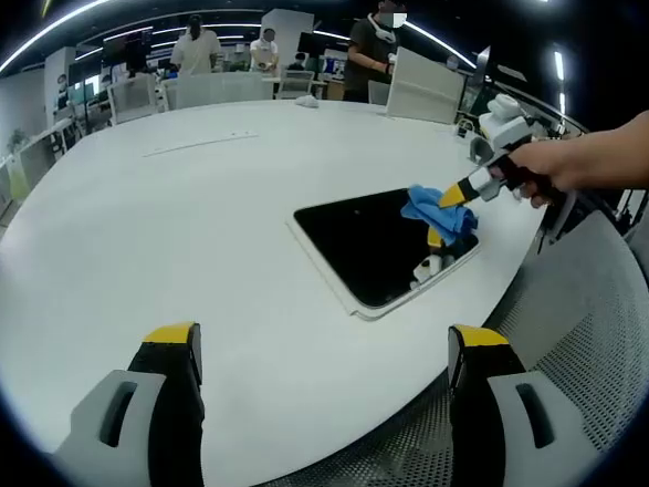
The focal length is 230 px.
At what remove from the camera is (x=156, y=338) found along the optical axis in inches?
2.99

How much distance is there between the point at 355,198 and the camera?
14.92 inches

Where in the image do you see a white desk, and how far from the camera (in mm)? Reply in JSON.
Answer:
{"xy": [159, 226], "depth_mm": 270}

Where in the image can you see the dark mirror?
[375,242]

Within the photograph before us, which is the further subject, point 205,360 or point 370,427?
point 205,360

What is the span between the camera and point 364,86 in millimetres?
1330

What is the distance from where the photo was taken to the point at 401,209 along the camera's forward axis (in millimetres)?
367

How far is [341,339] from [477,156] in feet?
2.770

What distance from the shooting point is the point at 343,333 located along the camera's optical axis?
0.195 meters

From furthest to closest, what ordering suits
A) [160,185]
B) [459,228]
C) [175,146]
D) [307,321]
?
[175,146]
[160,185]
[459,228]
[307,321]

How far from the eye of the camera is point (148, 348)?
69 millimetres

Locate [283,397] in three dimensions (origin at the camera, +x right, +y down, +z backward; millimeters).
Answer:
(-30, 114, -144)

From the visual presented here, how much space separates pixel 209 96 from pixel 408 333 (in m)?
1.288

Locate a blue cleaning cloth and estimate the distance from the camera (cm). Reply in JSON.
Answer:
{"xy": [433, 208], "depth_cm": 32.6}

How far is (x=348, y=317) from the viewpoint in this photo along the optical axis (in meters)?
0.209

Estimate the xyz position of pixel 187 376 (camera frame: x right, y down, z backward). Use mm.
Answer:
(-49, 49, -64)

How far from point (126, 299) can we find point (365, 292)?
25.3 centimetres

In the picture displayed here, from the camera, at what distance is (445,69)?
1000 mm

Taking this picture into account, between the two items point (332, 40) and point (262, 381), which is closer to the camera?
point (262, 381)
